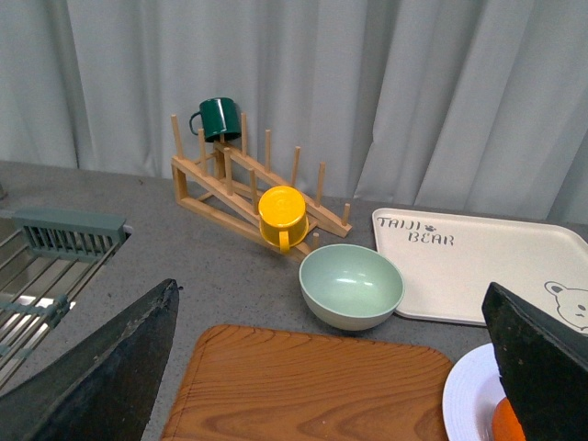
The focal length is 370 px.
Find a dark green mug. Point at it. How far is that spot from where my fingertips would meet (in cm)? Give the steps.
Where the fingertips would meet: at (330, 292), depth ≈ 10.2 cm
Dark green mug: at (219, 118), depth ≈ 67.7 cm
Forward = object depth − fingertip depth = 67.7 − 10.2 = 57.5 cm
Right of the fingertips ≈ -14.8 cm
Down from the fingertips ≈ -21.8 cm
Straight-line distance = √(forward² + right² + down²) = √(57.5² + (-14.8)² + (-21.8)²) = 63.2 cm
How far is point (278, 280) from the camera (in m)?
0.55
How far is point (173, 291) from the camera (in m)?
0.10
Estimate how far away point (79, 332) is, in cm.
44.8
